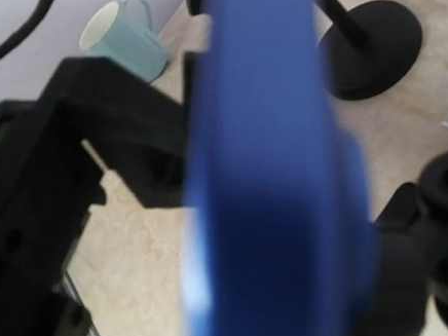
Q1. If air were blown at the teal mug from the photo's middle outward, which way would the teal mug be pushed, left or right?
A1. left

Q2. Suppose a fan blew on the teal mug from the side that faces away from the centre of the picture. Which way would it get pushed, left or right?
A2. right

